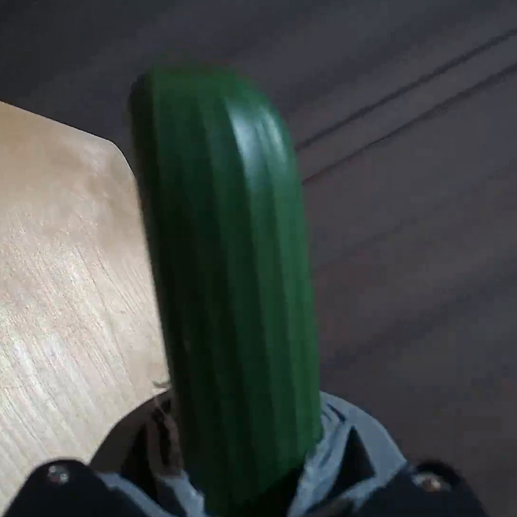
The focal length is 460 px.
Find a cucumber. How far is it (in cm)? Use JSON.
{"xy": [231, 278], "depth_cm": 7.4}
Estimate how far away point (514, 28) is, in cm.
103.9
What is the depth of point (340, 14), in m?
1.069
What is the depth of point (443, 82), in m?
1.065
